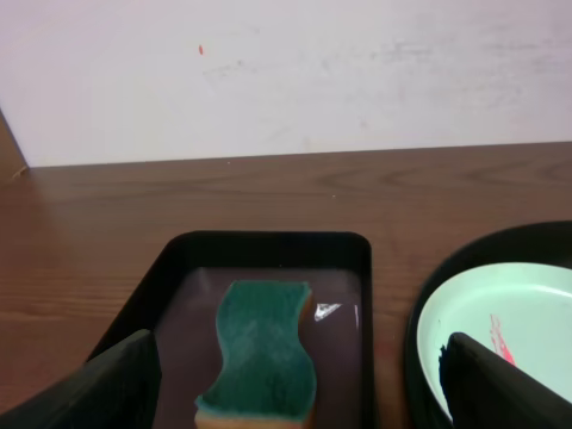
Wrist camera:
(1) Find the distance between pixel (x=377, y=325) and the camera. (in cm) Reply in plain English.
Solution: From the viewpoint of this photo, pixel (x=377, y=325) is 30.6 cm away.
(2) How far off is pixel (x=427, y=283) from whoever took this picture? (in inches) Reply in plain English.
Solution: Pixel (x=427, y=283) sits 13.2 in from the camera.
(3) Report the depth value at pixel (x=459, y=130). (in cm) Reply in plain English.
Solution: The camera is separated from pixel (x=459, y=130) by 56.7 cm.
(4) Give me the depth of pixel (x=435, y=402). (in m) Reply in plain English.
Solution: In camera coordinates, pixel (x=435, y=402) has a depth of 0.228 m.
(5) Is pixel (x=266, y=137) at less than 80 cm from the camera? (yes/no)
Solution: Yes
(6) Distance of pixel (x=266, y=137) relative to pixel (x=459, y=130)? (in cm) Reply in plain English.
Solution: A straight line from pixel (x=459, y=130) to pixel (x=266, y=137) would be 29.1 cm long.
